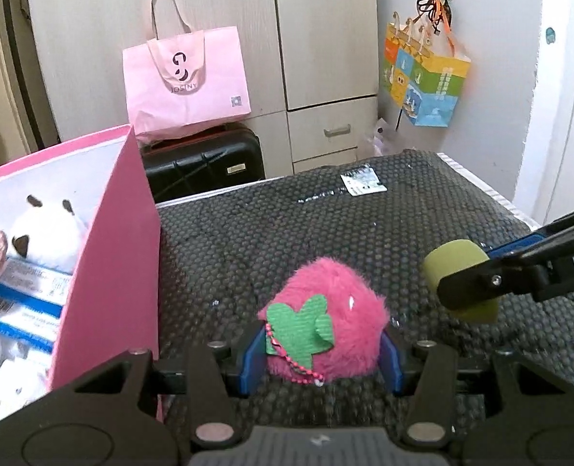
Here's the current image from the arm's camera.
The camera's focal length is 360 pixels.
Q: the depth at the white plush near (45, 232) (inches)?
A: around 10.2 in
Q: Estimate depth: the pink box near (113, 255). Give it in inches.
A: around 7.2 in
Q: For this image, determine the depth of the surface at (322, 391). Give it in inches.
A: around 7.7 in
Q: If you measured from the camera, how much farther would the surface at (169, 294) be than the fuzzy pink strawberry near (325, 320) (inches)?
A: around 5.3 in
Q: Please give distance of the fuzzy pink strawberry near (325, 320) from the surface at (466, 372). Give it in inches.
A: around 2.6 in
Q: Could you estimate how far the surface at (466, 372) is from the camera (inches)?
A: around 3.4 in
